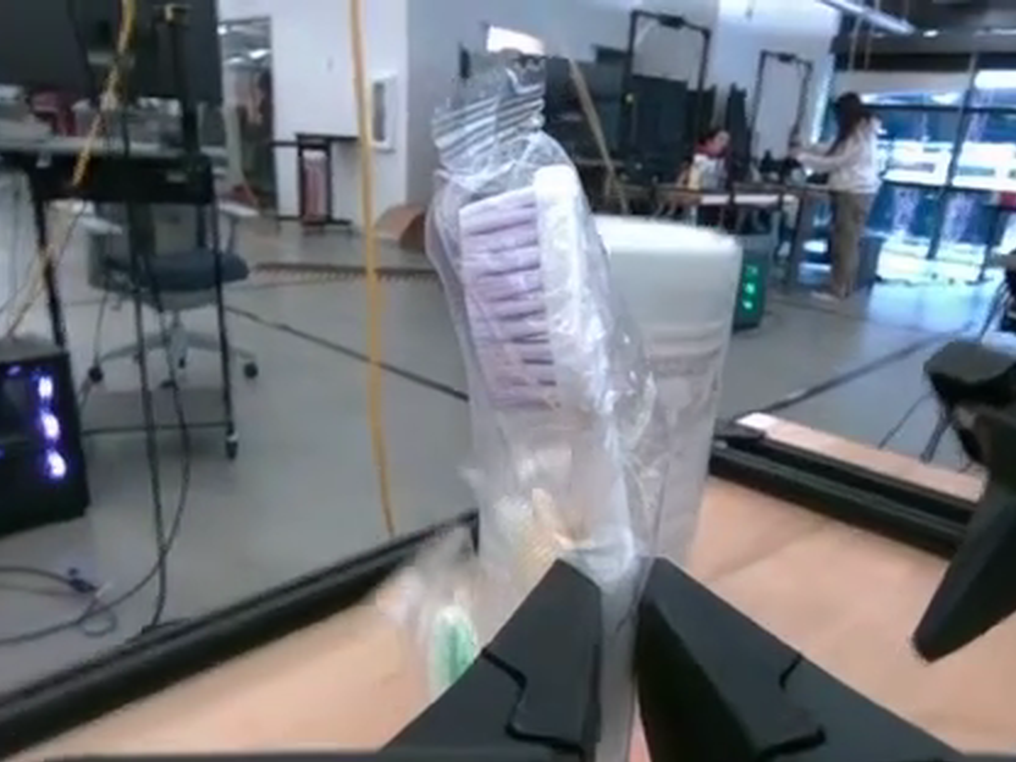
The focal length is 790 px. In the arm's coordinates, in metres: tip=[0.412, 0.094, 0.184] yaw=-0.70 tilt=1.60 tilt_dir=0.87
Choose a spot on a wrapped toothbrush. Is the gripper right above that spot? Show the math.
Wrapped toothbrush: at (531, 245)
Where the gripper would land: (612, 585)
Error right in the image: about -0.015 m
Error up in the image: about 0.018 m
Image right, in the arm's axes = (cos(yaw), sin(yaw)) = (cos(-0.70), sin(-0.70)) = (0.765, -0.644)
Image up, in the arm's axes = (-sin(yaw), cos(yaw)) = (0.644, 0.765)
Move = error right * image right + error up * image up = -0.015 * (0.765, -0.644) + 0.018 * (0.644, 0.765) = (0.000, 0.023) m
Target = tip + move = (0.412, 0.094) + (0.000, 0.023) = (0.412, 0.117) m
Distance to move = sqrt(0.000^2 + 0.023^2) = 0.023 m
Lined up (within 0.02 m)? 0.023 >= 0.02, so no
